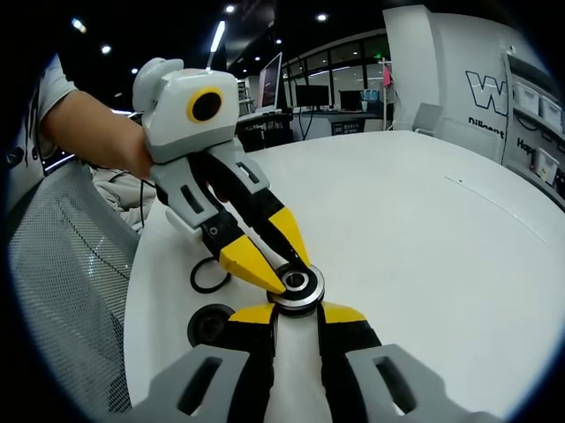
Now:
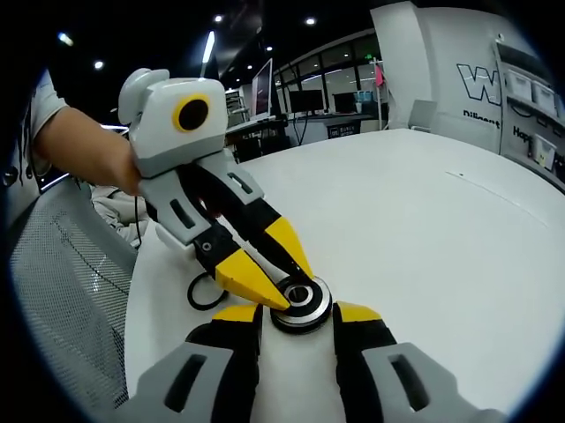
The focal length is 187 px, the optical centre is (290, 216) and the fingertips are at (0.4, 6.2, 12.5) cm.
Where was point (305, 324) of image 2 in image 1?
[299, 307]
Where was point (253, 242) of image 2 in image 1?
[257, 229]
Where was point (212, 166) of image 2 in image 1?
[222, 155]
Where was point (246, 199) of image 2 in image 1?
[253, 188]
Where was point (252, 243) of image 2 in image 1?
[255, 230]
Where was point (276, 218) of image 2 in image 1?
[280, 208]
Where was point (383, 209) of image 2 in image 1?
[382, 207]
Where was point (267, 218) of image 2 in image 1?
[271, 207]
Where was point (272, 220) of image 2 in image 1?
[276, 210]
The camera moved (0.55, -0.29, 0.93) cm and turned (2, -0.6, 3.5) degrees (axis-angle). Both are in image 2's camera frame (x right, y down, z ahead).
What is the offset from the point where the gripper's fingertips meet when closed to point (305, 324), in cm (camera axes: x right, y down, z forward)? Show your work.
In image 1: (299, 307)
Lens distortion: too large to triangulate
Depth: about 10.3 cm
Right of the camera: about 0.9 cm
Down from the camera: about 6.8 cm
Offset = (right, down, depth) - fingertips = (0.9, 6.8, 10.3) - (0.4, 6.2, 12.5) = (0.5, 0.6, -2.2) cm
Between the fingers? yes
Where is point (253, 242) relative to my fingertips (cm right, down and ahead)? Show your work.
In image 1: (257, 229)
Lens distortion: small
With the camera's turn undone = (257, 229) rotated by (-2, 0.6, -3.5) degrees = (260, 237)
Shift in x = 260 - 253 = 7 px, too small to triangulate
Depth: about 13.7 cm
Right of the camera = (x - centre x) * depth / focal length = (253 - 290) * 13.7 / 187 = -2.7 cm
Down from the camera = (y - centre y) * depth / focal length = (242 - 216) * 13.7 / 187 = 1.9 cm
Offset = (right, down, depth) - fingertips = (-2.7, 1.9, 13.7) - (0.4, 6.2, 12.5) = (-3.1, -4.3, 1.2) cm
Between the fingers? no
